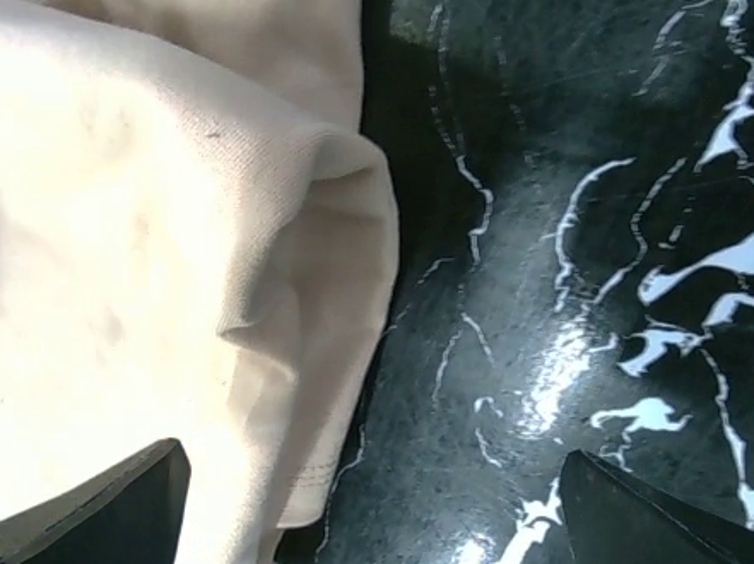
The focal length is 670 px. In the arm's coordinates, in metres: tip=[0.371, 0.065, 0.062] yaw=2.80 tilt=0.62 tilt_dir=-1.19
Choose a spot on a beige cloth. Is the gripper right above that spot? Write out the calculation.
Beige cloth: at (142, 240)
Where the gripper would land: (449, 373)
Offset right in the image ≈ -0.064 m
Offset up in the image ≈ 0.043 m
Image right, in the arm's axes = (cos(yaw), sin(yaw)) = (cos(2.80), sin(2.80)) = (-0.942, 0.335)
Image up, in the arm's axes = (-sin(yaw), cos(yaw)) = (-0.335, -0.942)
Move = offset right * image right + offset up * image up = -0.064 * (-0.942, 0.335) + 0.043 * (-0.335, -0.942) = (0.046, -0.062) m
Goal = tip + move = (0.371, 0.065) + (0.046, -0.062) = (0.417, 0.003) m
Length of the move = sqrt(0.046^2 + (-0.062)^2) = 0.077 m
Lined up (within 0.02 m)? 0.077 >= 0.02, so no
